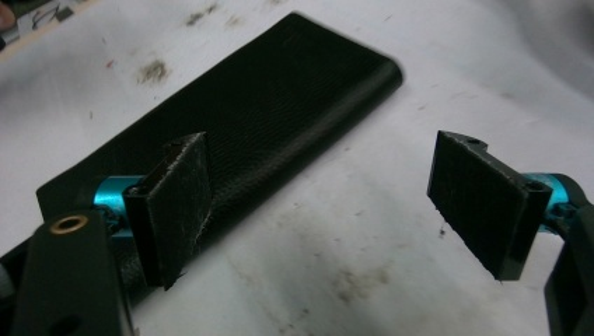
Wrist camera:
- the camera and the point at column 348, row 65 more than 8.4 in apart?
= no
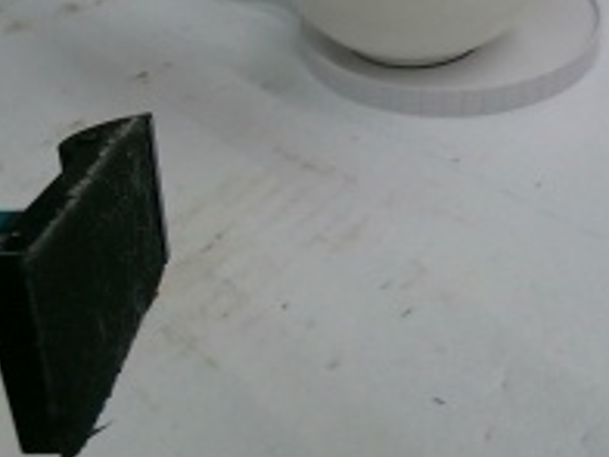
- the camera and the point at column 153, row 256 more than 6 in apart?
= no
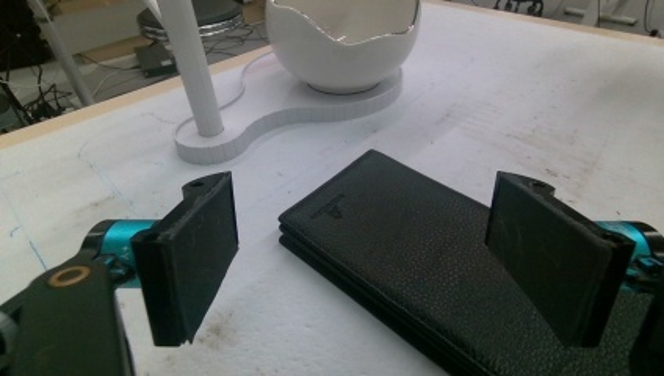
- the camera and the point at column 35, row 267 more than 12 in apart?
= no
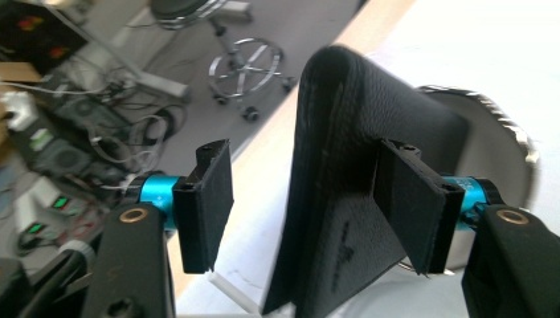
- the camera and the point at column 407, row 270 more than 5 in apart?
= yes
